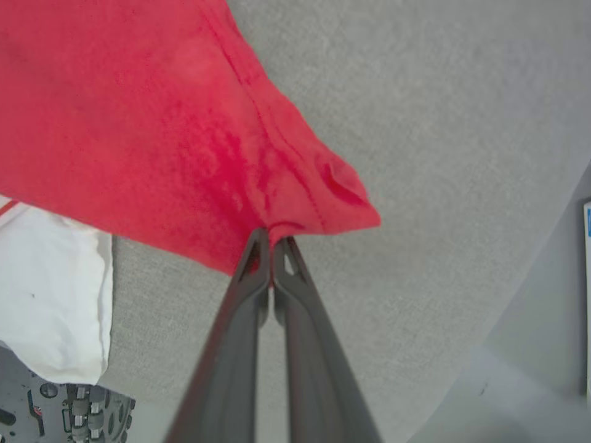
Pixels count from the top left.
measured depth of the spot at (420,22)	19.9 centimetres
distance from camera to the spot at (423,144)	21.5 centimetres
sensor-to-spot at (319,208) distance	17.1 centimetres
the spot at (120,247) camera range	17.9 centimetres
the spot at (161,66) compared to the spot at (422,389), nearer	the spot at (161,66)
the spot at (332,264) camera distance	21.6 centimetres
